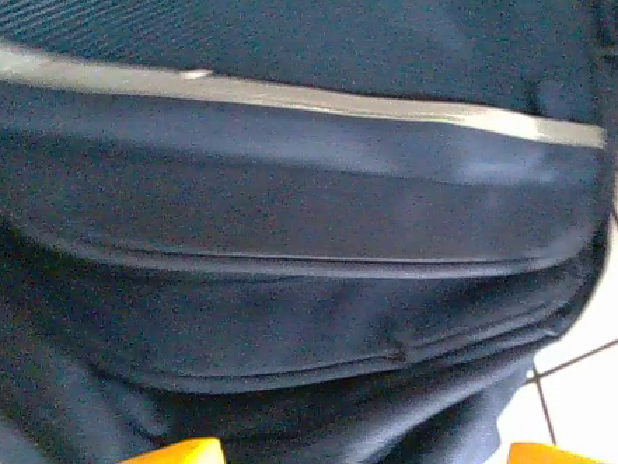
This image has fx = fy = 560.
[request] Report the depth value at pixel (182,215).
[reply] 160 millimetres
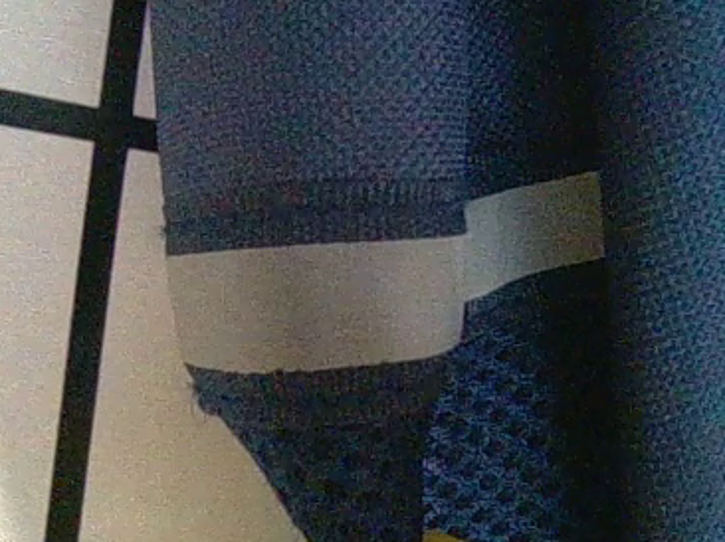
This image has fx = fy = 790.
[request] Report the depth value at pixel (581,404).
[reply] 98 millimetres
